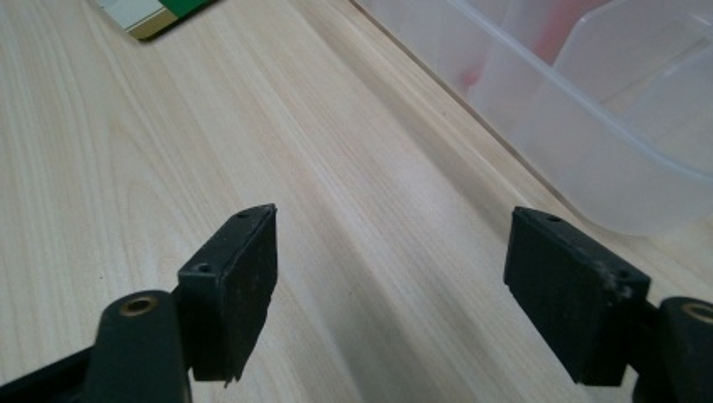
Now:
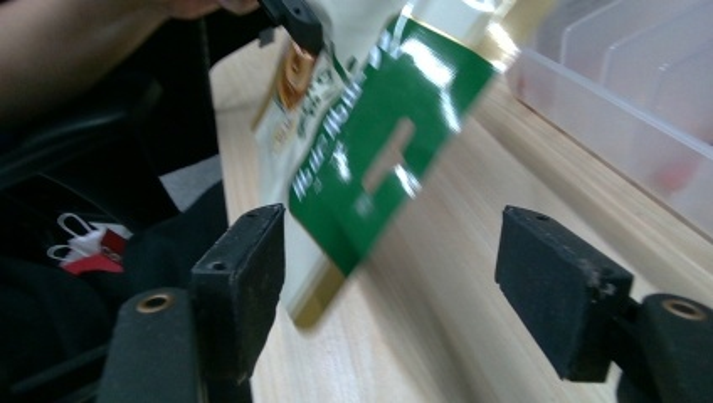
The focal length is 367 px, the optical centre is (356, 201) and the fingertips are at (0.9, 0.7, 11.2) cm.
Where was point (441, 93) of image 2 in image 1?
out of view
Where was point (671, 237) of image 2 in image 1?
[468, 134]
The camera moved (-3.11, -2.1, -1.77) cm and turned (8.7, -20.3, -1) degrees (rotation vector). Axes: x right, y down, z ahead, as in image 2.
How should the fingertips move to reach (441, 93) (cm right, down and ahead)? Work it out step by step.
Same point in image 1: out of view, so can't triangulate
Depth by eye ≈ 11.5 cm
Right of the camera = (x − centre x) × depth / focal length = (441 − 356) × 11.5 / 367 = 2.7 cm
Down from the camera = (y − centre y) × depth / focal length = (93 − 201) × 11.5 / 367 = -3.4 cm
Offset = (right, down, depth) − fingertips = (2.7, -3.4, 11.5) − (0.9, 0.7, 11.2) = (1.8, -4.1, 0.3) cm
Between the fingers? no
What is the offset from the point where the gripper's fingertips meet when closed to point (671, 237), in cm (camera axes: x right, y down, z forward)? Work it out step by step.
Same point in image 1: (468, 134)
Lens distortion: small
Without the rotation = (468, 134) rotated by (-8.7, 20.3, 1) degrees = (633, 187)
Disparity in y = 187 − 237 = -50 px
Pixels from centre = 187 − 201 = -14 px
Depth = (focal length × move down − pixels from centre × move ahead) / disparity = (367 × (-2.1) − (-14) × (-1.77)) / (-50) = (-770.7 − 24.78) / (-50) = -795.48 / (-50) = 15.9 cm
Right of the camera ≈ 13.8 cm
Down from the camera ≈ 1.6 cm
Offset = (right, down, depth) − fingertips = (13.8, 1.6, 15.9) − (0.9, 0.7, 11.2) = (12.9, 0.9, 4.7) cm
Between the fingers? no
